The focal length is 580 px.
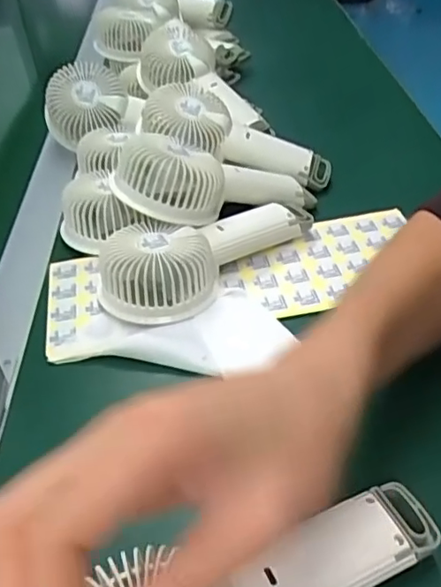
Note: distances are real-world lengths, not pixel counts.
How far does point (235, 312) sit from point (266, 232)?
0.08 metres

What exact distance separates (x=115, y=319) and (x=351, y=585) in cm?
24.7

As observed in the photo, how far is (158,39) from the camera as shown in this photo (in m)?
0.66

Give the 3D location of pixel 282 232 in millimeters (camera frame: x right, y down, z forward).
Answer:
(51, -50, 475)

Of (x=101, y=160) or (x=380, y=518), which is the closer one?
(x=380, y=518)

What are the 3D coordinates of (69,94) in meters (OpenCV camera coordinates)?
(-0.150, -0.197, 0.596)

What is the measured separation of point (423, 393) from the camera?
34.2cm

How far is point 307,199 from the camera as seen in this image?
0.52m

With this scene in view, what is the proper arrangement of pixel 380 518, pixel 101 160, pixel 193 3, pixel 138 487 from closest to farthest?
1. pixel 138 487
2. pixel 380 518
3. pixel 101 160
4. pixel 193 3

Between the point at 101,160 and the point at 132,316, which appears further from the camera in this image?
the point at 101,160

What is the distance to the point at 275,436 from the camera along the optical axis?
0.19 meters

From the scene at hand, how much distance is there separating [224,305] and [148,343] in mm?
68

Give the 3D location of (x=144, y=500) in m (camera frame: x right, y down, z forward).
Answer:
(-0.022, 0.062, 0.168)

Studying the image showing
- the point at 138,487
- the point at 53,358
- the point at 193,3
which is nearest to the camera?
the point at 138,487

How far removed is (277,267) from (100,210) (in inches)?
6.10

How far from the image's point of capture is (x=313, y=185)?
549 millimetres

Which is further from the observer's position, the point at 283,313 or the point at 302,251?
the point at 302,251

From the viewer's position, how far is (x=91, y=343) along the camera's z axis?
0.41 m

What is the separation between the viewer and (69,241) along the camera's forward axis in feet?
1.62

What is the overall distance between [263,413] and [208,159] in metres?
0.31

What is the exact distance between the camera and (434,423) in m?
0.34

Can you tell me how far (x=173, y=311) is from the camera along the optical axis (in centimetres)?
41.4

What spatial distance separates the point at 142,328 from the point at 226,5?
59.5 centimetres
